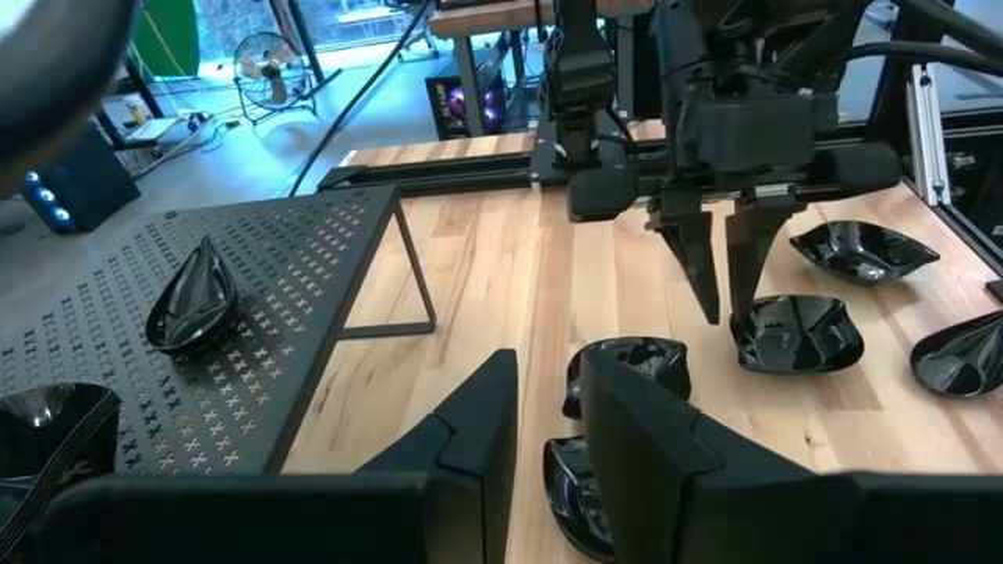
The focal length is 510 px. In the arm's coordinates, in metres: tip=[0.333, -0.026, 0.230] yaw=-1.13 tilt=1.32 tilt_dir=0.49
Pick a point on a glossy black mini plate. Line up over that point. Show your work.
Glossy black mini plate: at (795, 334)
Where the gripper would land: below the image
Gap right in the image ~ 0.175 m
Gap up in the image ~ 0.221 m
Image right, in the arm's axes = (cos(yaw), sin(yaw)) = (cos(-1.13), sin(-1.13)) = (0.427, -0.904)
Image up, in the arm's axes = (-sin(yaw), cos(yaw)) = (0.904, 0.427)
Move = gap right * image right + gap up * image up = 0.175 * (0.427, -0.904) + 0.221 * (0.904, 0.427) = (0.275, -0.064) m
Goal = tip + move = (0.333, -0.026) + (0.275, -0.064) = (0.608, -0.090) m
Distance to move = sqrt(0.275**2 + (-0.064)**2) = 0.282 m
Lined up to begin with (within 0.02 m)? 0.282 >= 0.02, so no
